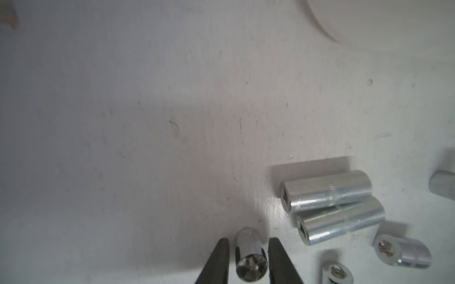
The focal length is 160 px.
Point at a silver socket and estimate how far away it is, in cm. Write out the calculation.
Position in the image: (343, 188)
Edges: (281, 198), (371, 184)
Size in the image = √((371 − 281)² + (198 − 184)²) = 91 px
Real size ≈ 5.1 cm
Depth = focal length × real size ÷ size in the image = 160 × 5.1 ÷ 91 = 9.0 cm
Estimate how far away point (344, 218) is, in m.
0.091
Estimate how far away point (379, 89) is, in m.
0.091
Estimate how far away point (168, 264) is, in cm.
9.5
